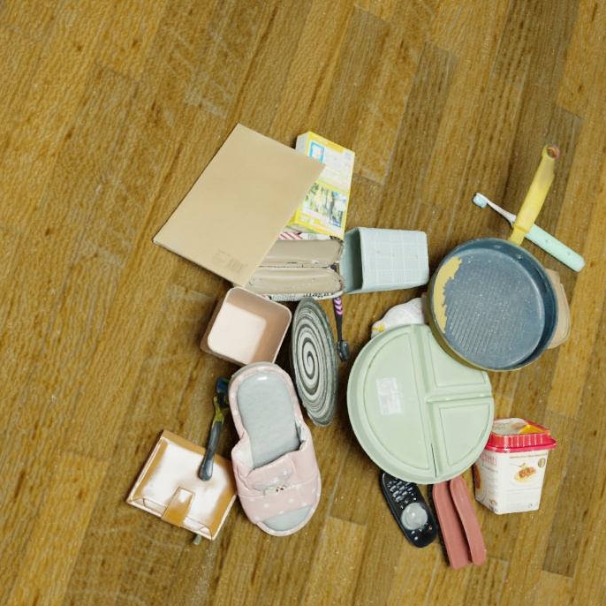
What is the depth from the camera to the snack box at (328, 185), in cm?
116.9
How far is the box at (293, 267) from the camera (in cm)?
113.7
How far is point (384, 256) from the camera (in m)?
1.145
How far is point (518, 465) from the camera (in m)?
1.180
